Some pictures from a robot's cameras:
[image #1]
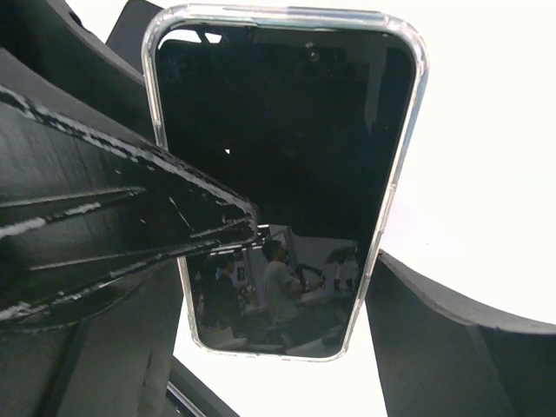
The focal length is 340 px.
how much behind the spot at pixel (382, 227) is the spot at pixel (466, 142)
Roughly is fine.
about 16 centimetres

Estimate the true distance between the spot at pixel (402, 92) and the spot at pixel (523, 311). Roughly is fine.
about 24 centimetres

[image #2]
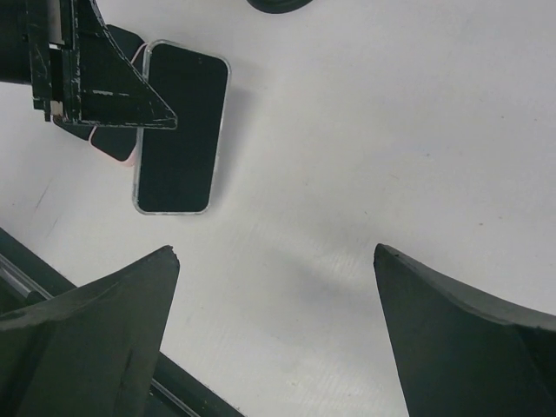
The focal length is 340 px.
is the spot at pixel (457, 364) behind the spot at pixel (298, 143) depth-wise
no

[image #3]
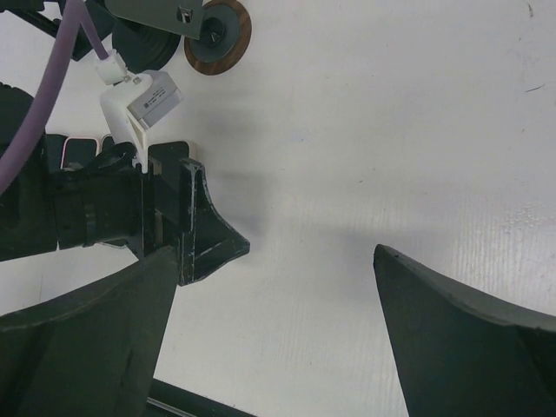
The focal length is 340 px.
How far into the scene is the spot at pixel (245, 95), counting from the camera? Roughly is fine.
about 39 centimetres

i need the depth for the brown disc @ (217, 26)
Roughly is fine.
about 40 centimetres

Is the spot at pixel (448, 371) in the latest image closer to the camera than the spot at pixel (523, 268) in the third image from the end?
yes

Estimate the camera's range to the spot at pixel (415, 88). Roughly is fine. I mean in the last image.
about 32 centimetres

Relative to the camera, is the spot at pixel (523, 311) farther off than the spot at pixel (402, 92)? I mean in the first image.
yes

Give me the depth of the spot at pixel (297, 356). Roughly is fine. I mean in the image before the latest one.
about 31 centimetres

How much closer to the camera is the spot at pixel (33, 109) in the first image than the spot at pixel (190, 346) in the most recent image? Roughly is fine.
33 centimetres

